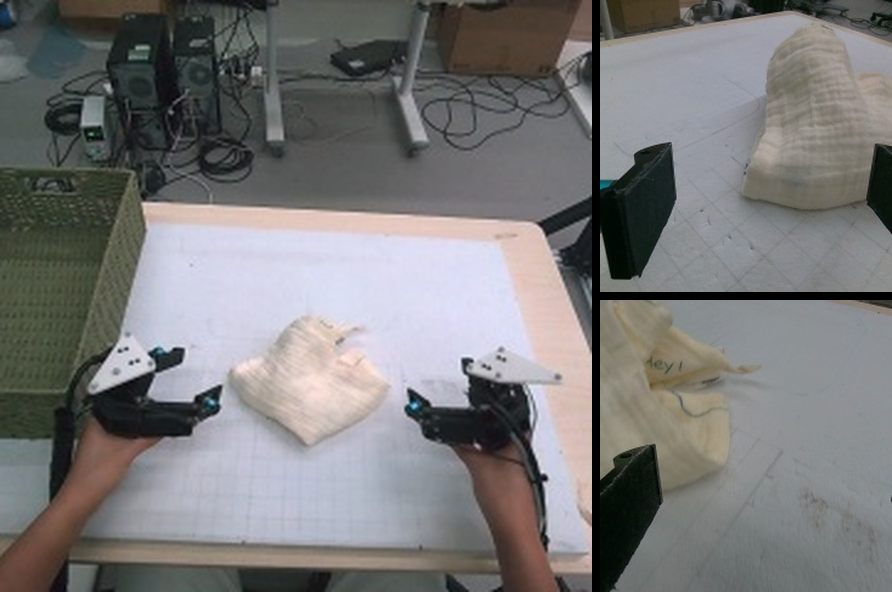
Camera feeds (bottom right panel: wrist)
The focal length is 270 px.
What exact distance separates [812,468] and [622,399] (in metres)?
0.128

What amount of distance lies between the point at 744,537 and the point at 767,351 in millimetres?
194

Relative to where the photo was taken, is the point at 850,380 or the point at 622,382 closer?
the point at 622,382

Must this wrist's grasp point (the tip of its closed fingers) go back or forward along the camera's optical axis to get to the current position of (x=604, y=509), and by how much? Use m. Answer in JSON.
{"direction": "back", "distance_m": 0.048}

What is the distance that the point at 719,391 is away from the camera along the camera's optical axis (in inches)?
9.05

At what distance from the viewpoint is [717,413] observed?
8.35 inches

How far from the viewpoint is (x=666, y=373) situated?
0.210 m

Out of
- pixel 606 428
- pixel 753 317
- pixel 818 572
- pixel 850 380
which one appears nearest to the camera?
pixel 818 572

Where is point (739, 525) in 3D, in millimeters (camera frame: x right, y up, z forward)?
(-4, -46, 152)

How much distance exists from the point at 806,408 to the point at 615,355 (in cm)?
14.3

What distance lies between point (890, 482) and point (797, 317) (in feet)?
0.774

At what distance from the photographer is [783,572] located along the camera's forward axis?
0.136 metres

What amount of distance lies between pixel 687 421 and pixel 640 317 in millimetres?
76

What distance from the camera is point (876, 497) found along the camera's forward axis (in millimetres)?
163

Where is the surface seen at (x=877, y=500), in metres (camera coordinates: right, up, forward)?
(0.081, -0.033, 0.162)

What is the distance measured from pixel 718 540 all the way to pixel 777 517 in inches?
1.42

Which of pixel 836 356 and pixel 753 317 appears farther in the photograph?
pixel 753 317

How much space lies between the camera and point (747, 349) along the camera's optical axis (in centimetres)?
27.5

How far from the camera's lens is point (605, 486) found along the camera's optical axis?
6.7cm

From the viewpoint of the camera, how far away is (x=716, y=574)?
13.6 cm

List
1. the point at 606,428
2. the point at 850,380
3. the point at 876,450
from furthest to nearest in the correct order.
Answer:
the point at 850,380 → the point at 876,450 → the point at 606,428

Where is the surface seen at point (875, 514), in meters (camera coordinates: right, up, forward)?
(0.077, -0.041, 0.155)

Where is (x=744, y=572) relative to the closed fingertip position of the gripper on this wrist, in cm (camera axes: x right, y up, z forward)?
(-1.1, -5.9, 2.4)

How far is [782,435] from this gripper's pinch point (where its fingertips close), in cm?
8.7

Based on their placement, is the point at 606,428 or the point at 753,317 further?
the point at 753,317

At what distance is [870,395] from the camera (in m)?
0.225

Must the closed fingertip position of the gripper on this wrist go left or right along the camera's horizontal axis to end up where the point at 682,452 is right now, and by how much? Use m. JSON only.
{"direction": "left", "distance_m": 0.048}
